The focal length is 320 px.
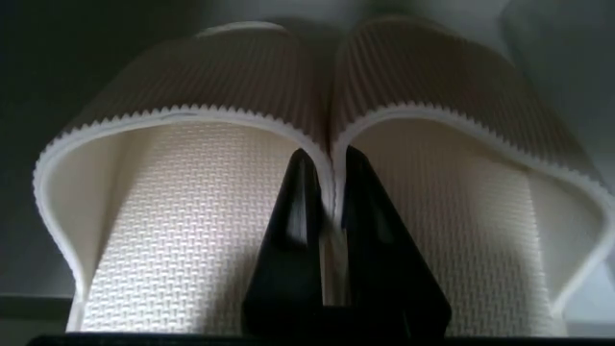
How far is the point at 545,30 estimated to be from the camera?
0.649ft

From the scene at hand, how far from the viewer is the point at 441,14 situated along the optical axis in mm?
245

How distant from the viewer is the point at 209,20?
241mm

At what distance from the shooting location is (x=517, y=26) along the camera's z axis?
0.736 ft

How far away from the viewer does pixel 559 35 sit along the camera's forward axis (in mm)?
186

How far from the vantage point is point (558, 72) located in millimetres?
181

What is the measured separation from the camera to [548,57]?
0.193m

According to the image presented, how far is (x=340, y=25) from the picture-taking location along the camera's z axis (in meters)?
0.246
